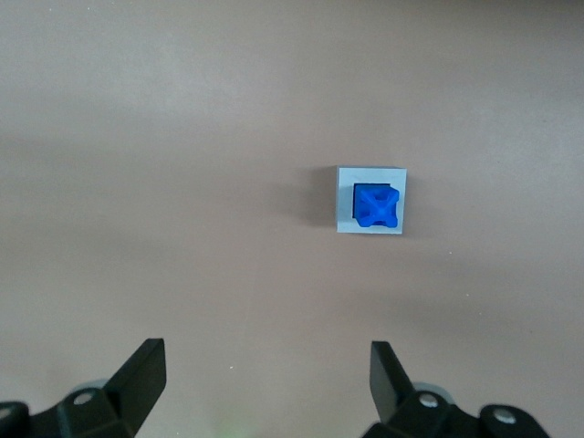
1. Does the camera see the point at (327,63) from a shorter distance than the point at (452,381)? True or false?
True.
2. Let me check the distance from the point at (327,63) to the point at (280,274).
0.341 m.
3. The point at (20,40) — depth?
0.539 m.
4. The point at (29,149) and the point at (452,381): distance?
0.820 m.
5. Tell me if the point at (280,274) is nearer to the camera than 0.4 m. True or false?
False.
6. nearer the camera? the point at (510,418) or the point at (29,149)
The point at (510,418).
